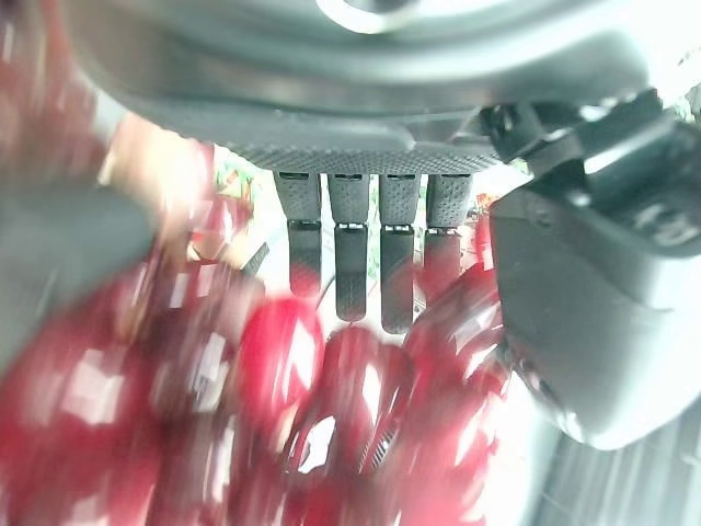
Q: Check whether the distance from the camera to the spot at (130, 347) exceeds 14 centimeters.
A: nope
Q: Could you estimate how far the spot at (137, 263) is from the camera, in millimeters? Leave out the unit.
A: 97
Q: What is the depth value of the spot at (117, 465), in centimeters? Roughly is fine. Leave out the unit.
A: 7
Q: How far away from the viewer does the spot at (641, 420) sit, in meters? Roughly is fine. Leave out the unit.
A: 0.07
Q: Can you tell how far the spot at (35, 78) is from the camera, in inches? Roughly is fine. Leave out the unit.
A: 4
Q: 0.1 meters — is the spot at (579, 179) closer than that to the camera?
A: yep
